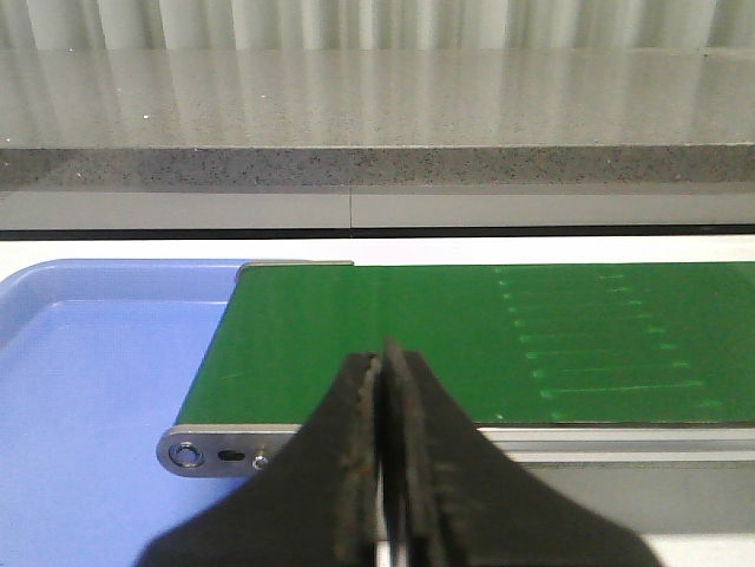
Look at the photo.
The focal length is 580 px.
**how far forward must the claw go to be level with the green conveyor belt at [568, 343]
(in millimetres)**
176 mm.

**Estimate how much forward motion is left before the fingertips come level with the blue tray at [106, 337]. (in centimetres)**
28.9 cm.

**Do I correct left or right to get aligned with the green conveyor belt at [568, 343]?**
Right.

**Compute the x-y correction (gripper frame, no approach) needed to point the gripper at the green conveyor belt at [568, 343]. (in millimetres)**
Right: 103 mm, then down: 78 mm.

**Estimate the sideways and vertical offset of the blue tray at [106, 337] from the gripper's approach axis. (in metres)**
Left: 0.195 m, then down: 0.132 m.

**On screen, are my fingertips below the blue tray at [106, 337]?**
Yes.

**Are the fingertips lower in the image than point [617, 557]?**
No.

